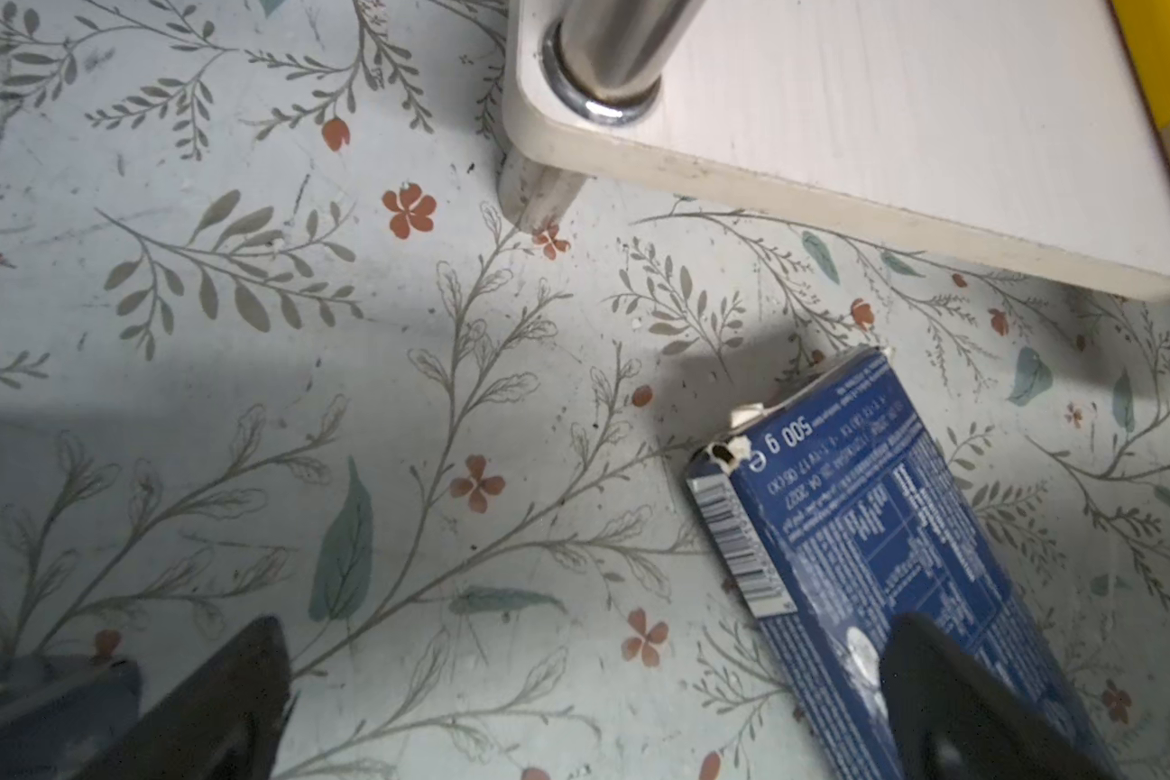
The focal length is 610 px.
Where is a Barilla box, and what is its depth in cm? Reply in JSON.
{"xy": [846, 536], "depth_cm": 16.5}
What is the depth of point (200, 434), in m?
0.149
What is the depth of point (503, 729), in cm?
15.2
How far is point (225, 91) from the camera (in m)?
0.177
